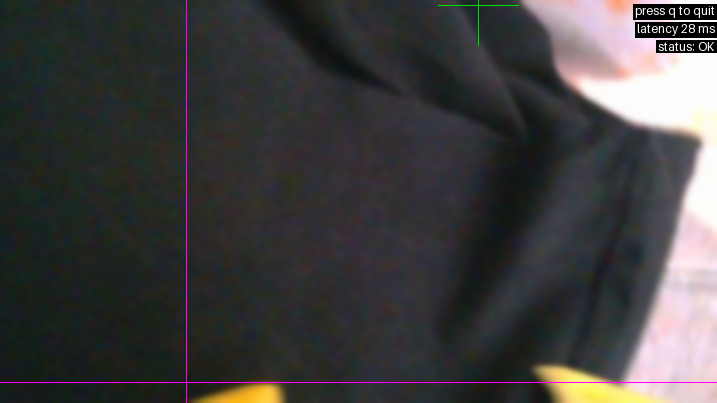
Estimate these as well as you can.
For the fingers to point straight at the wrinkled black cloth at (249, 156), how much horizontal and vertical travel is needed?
Left by 3.0 cm / up by 3.8 cm
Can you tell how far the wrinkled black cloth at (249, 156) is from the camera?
9.9 cm
